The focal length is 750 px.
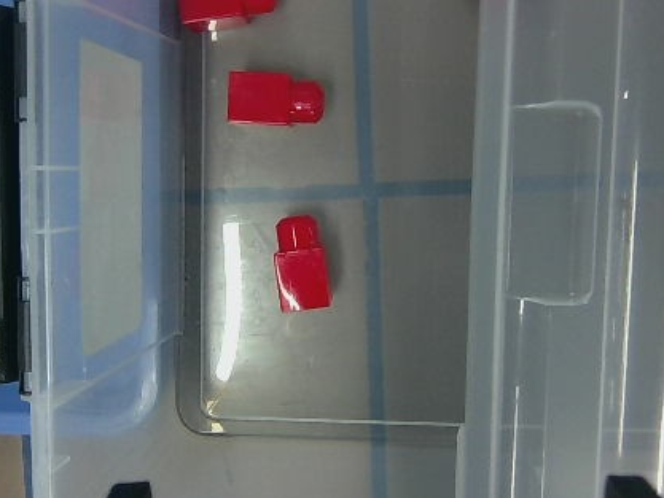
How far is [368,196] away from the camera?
473mm

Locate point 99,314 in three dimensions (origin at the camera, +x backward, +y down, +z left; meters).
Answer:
(-0.369, 0.032, 0.115)

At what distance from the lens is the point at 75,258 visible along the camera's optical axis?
1.114 feet

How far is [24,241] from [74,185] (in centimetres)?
3.3

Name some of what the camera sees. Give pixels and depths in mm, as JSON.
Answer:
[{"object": "red blocks", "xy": [276, 97], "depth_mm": 441}]

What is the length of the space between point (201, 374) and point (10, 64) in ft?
0.784

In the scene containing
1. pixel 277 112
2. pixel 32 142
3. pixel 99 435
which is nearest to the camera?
pixel 32 142

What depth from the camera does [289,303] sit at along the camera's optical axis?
461 mm

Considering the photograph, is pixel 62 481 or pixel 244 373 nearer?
pixel 62 481

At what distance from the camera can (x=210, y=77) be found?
460mm

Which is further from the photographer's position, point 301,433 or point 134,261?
point 301,433

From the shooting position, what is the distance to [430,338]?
0.489m

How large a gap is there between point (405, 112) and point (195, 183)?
0.461 feet

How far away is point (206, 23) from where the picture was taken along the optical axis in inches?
17.21

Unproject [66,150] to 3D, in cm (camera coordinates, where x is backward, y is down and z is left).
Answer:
(-32.5, -4.3, 11.7)

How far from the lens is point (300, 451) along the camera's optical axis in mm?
505

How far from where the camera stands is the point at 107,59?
36.2 centimetres

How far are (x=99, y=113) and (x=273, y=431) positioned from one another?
248 mm
